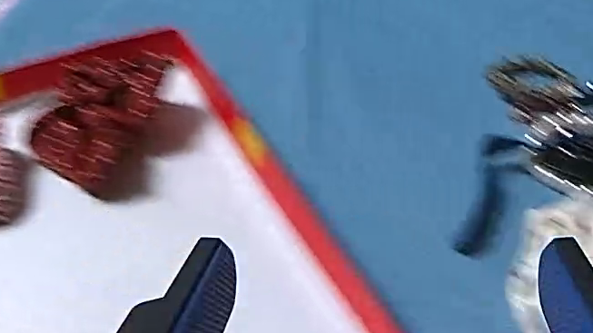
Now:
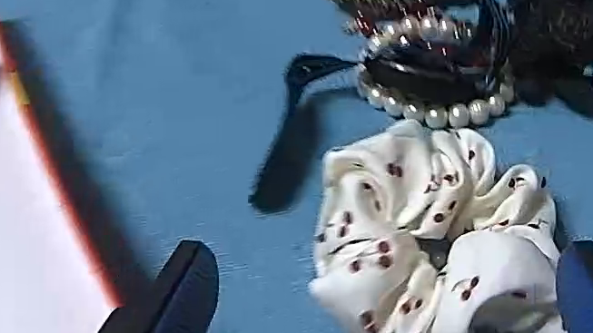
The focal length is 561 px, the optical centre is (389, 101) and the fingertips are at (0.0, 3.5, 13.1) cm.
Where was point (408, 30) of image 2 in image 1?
[564, 122]
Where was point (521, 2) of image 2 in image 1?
out of view
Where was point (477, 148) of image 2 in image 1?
out of view
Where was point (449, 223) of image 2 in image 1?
out of view
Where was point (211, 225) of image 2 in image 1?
[423, 265]
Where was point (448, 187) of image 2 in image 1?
out of view
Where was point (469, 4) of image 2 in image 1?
out of view
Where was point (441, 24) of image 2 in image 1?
[586, 120]
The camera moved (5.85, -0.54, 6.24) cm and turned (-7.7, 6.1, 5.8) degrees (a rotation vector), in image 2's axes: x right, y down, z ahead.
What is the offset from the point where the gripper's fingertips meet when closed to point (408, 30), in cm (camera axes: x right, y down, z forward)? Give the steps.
In image 1: (564, 122)
Lens distortion: too large to triangulate
Depth: about 26.3 cm
Right of the camera = (x - centre x) * depth / focal length = (408 - 389) * 26.3 / 561 = 0.9 cm
Down from the camera = (y - centre y) * depth / focal length = (30 - 101) * 26.3 / 561 = -3.3 cm
Offset = (right, down, depth) - fingertips = (0.9, -3.3, 26.3) - (0.0, 3.5, 13.1) = (0.9, -6.8, 13.2) cm
Is that point where the fingertips would close? no
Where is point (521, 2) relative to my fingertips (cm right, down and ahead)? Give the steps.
In image 1: out of view, so can't triangulate
Depth: about 26.0 cm
Right of the camera: about 6.4 cm
Down from the camera: about -4.8 cm
Offset = (right, down, depth) - fingertips = (6.4, -4.8, 26.0) - (0.0, 3.5, 13.1) = (6.4, -8.3, 12.9) cm
Is that point where the fingertips would close? no
